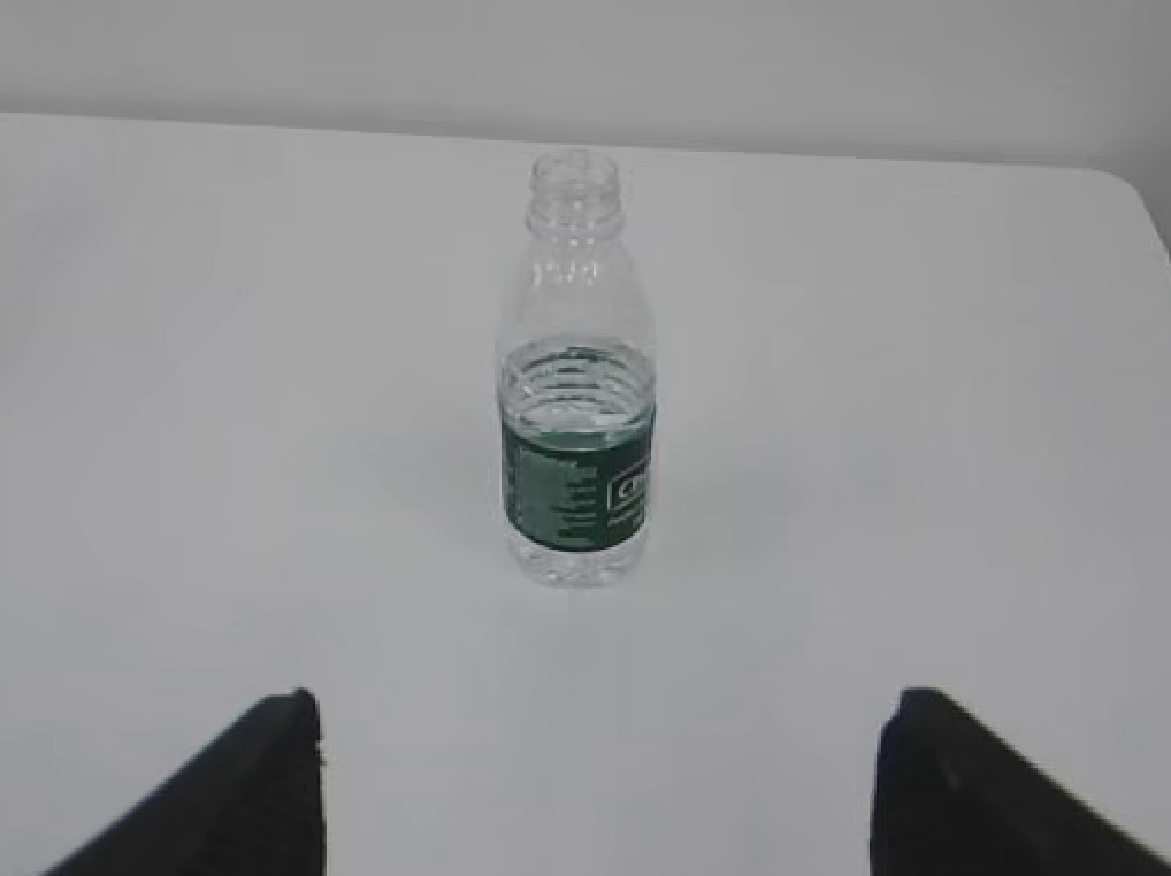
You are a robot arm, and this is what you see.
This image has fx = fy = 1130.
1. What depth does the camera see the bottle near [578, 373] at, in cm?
About 41.7 centimeters.
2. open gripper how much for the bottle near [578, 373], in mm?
About 59 millimeters.
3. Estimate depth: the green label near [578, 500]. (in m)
About 0.445 meters.
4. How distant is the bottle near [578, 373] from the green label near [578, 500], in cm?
About 5.5 centimeters.
